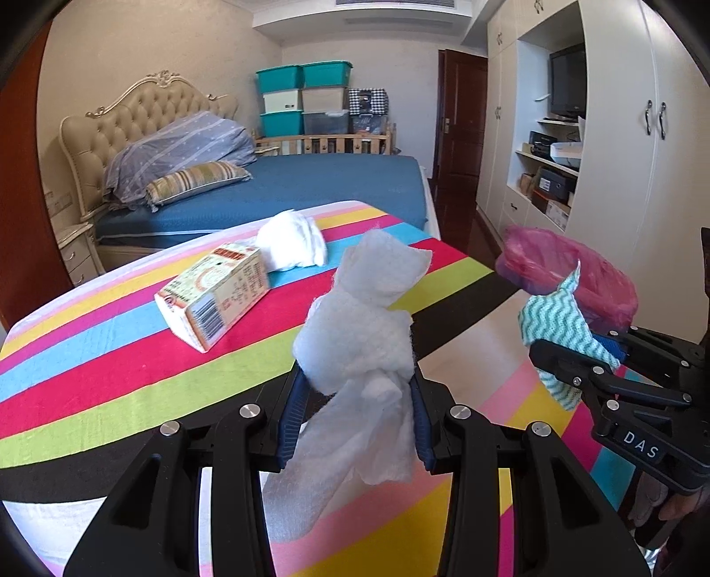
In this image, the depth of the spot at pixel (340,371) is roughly 9.3 centimetres.
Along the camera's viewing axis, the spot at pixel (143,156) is 106.2 centimetres out.
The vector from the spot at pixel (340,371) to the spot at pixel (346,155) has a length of 214.5 centimetres.
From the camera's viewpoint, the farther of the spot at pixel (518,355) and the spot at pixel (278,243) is the spot at pixel (278,243).
